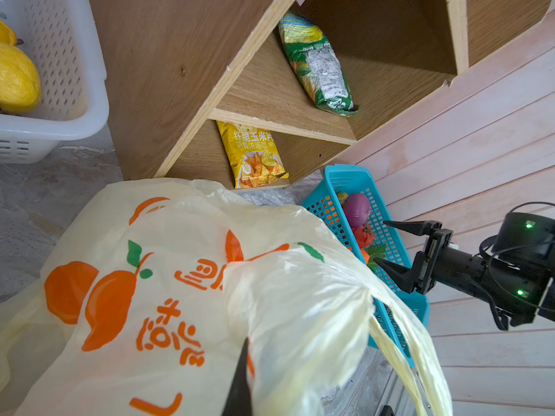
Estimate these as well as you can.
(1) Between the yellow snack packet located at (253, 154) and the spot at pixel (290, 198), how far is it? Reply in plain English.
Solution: My estimate is 148 millimetres.
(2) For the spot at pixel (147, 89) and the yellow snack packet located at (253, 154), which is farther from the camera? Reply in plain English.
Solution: I think the yellow snack packet located at (253, 154).
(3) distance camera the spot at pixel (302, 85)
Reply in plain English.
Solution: Somewhere near 325 millimetres.
